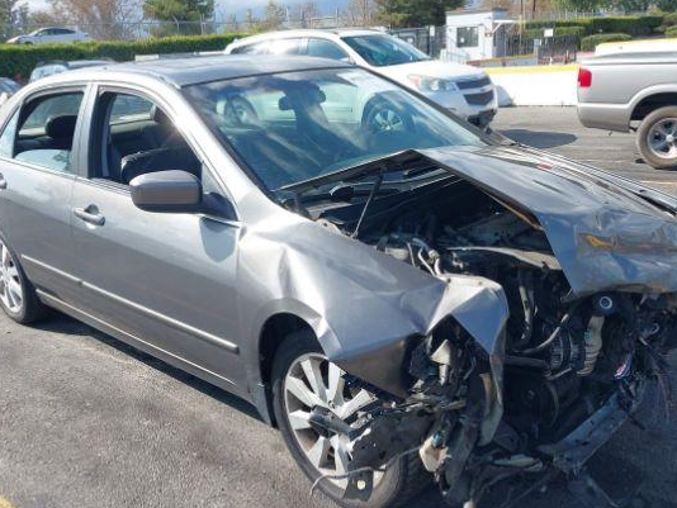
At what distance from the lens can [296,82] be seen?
4.15 metres

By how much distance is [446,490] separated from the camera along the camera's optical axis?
2.74 meters

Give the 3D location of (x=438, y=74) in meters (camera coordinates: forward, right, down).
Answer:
(11.91, 1.60, -2.89)

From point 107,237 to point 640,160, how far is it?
26.2 ft

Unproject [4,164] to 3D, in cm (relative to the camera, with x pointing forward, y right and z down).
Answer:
(498, -223, -60)

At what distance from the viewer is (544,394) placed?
2.81 m

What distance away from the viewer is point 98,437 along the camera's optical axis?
12.7 ft

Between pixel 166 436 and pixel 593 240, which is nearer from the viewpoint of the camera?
pixel 593 240

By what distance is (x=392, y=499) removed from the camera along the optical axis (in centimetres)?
292

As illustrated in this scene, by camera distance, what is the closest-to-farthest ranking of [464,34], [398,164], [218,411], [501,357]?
1. [501,357]
2. [398,164]
3. [218,411]
4. [464,34]

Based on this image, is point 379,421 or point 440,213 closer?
point 379,421

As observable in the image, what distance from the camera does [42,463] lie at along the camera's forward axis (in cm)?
366

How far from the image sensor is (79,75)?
4531mm

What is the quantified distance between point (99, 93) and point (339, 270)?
7.02ft

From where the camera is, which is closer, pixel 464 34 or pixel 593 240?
pixel 593 240

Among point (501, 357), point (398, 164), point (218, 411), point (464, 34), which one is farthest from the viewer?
point (464, 34)

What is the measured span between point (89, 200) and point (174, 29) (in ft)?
119

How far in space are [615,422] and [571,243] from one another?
2.38ft

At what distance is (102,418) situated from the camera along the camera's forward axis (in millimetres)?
4049

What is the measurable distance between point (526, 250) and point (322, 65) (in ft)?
6.95

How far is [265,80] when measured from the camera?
13.4ft

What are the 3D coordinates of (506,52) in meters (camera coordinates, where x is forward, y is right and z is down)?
(37.51, 8.51, -10.20)

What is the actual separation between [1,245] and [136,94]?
76.9 inches
